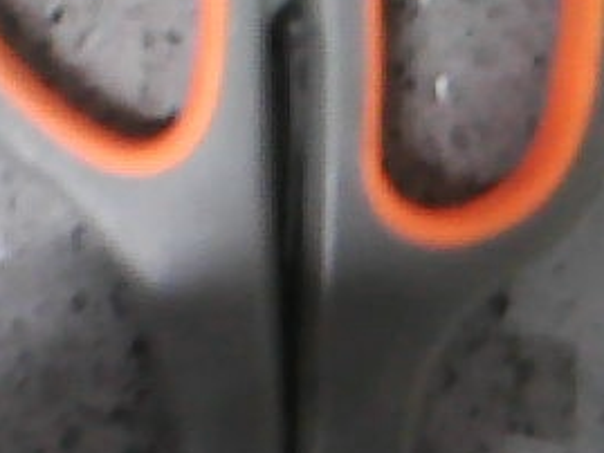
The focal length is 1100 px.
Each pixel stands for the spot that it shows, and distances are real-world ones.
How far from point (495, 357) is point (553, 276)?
12 mm

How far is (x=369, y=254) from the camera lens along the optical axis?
0.121 meters

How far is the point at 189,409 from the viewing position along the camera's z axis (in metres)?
0.123

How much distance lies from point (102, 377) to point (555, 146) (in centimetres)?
5.8

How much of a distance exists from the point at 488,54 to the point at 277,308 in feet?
0.122

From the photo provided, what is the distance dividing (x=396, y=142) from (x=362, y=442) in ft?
0.114

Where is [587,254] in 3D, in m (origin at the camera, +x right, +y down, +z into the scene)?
(0.034, 0.004, 0.135)

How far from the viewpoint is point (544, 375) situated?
137 millimetres

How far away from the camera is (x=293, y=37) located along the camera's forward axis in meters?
0.119

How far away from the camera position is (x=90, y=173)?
0.116 metres

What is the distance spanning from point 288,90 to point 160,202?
0.018 metres

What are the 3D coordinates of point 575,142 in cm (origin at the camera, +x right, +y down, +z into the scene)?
(2.9, -0.9, 12.2)

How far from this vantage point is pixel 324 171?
119 mm

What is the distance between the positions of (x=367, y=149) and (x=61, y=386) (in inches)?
1.82

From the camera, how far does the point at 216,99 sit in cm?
11.6

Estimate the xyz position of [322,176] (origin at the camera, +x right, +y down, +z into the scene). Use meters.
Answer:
(0.002, -0.005, 0.119)

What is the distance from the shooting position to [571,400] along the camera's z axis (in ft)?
0.453

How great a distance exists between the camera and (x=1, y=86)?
0.375ft
